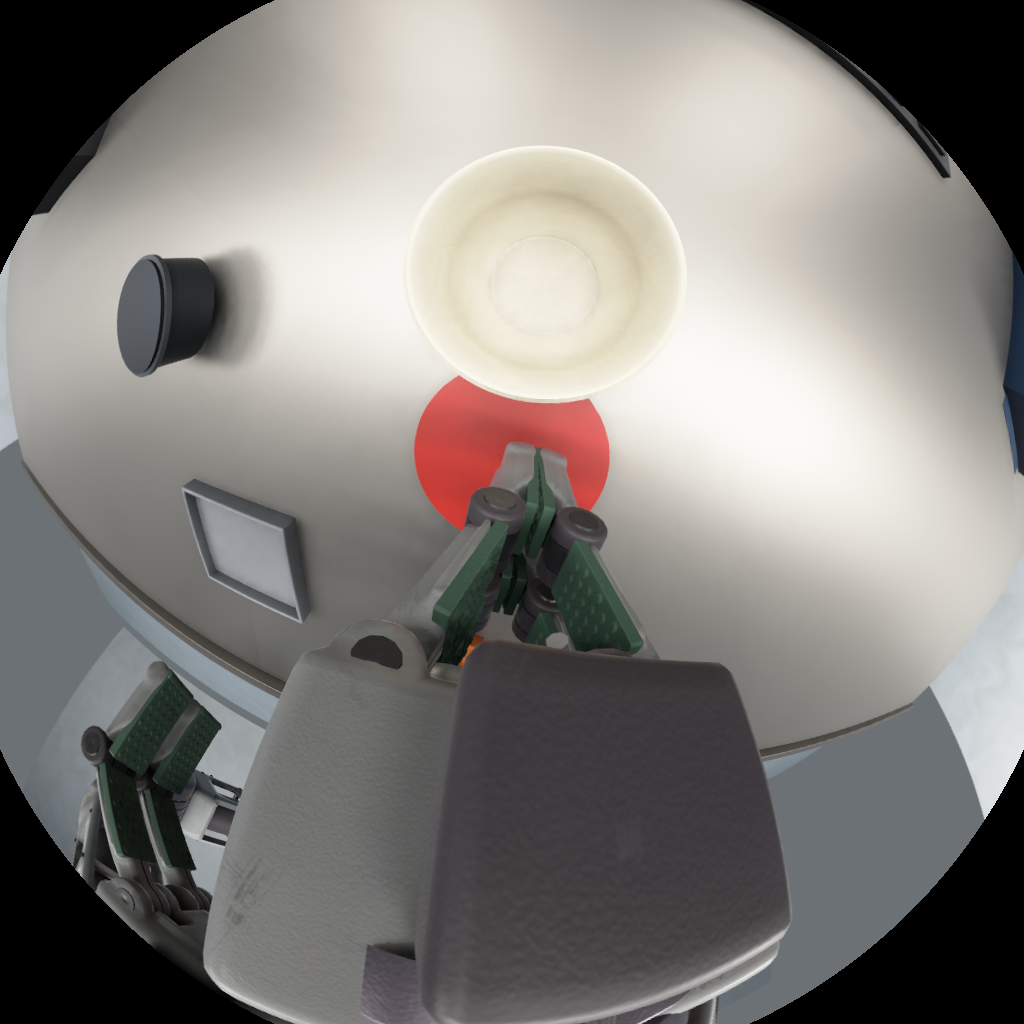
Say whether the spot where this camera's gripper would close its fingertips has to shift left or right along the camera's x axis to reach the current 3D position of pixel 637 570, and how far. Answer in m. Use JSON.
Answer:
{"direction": "right", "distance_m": 0.080}

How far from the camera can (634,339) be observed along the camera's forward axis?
0.111 m

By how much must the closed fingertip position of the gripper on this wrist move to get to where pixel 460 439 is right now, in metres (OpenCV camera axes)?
(-0.030, -0.039, 0.034)

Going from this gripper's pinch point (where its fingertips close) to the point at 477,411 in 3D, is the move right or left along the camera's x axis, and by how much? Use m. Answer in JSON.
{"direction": "left", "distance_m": 0.020}

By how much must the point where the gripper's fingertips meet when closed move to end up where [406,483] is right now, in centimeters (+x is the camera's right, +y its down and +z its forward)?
(-6.6, -1.9, 5.9)

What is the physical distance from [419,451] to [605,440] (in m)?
0.097

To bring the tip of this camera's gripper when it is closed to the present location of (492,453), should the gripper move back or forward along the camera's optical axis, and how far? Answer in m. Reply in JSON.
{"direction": "forward", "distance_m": 0.037}

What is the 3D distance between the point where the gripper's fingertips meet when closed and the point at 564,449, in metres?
0.052

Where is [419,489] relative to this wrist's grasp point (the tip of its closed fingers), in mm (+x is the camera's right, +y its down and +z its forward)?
(-58, -16, 60)

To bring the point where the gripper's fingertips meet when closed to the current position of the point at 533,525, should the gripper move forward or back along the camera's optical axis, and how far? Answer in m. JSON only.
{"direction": "back", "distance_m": 0.032}

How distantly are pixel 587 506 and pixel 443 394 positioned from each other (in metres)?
0.097

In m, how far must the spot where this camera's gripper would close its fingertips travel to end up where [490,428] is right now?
0.055

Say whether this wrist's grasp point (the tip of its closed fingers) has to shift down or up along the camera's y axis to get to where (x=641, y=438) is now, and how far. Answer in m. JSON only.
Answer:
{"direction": "up", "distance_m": 0.042}

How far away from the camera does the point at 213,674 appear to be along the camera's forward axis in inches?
97.58

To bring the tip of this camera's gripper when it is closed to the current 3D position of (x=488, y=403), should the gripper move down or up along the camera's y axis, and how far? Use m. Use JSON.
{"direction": "up", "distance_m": 0.055}

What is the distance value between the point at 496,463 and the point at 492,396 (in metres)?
0.035

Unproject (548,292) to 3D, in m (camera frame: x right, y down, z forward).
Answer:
(0.017, -0.100, 0.132)

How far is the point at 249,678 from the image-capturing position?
35.3 centimetres

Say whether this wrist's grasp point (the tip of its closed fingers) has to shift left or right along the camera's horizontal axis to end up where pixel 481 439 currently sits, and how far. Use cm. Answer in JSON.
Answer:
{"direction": "left", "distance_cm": 1.9}

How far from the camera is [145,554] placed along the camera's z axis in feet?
0.929
